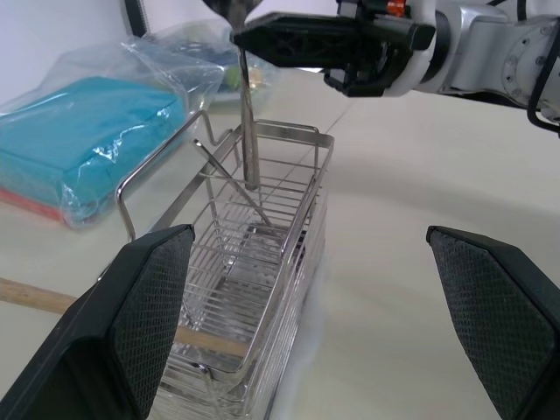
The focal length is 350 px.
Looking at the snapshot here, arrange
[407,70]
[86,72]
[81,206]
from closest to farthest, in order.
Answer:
1. [407,70]
2. [81,206]
3. [86,72]

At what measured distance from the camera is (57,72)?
51.6cm

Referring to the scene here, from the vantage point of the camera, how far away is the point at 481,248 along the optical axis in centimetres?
7.5

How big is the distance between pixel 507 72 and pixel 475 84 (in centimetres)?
1.9

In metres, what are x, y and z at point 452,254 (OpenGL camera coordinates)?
(0.044, -0.011, -0.088)

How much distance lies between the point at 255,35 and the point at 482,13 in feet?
0.506

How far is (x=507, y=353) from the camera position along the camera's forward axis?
0.219ft

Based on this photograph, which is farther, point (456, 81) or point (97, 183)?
point (97, 183)

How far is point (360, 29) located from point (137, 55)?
1.610 ft

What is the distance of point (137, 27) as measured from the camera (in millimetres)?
867

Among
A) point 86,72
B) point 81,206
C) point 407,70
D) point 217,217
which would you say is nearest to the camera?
point 407,70

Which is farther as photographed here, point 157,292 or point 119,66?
point 119,66

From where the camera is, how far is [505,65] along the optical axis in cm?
22.8

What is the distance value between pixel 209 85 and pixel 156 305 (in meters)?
0.542

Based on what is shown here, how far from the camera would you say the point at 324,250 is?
36.3cm

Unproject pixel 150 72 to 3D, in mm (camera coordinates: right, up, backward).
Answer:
(-206, 223, -547)

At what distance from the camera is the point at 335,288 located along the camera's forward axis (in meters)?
0.328

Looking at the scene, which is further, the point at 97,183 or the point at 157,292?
the point at 97,183

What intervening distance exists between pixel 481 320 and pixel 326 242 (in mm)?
296

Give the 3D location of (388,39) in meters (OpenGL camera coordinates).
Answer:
(0.061, 0.096, -0.191)

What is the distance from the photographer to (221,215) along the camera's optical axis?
1.003ft

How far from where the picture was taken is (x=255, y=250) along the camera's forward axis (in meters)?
0.336
